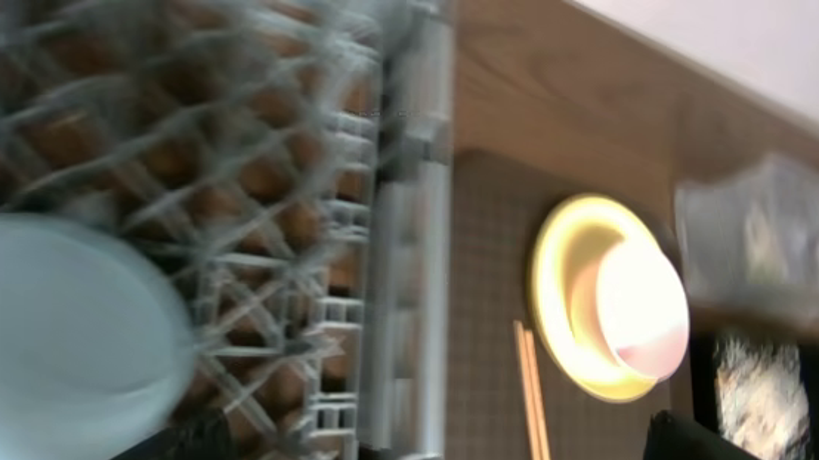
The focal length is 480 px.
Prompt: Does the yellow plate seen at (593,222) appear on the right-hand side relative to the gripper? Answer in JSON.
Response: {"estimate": true}

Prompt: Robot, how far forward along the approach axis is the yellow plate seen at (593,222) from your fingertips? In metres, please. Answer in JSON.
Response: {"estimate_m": 0.367}

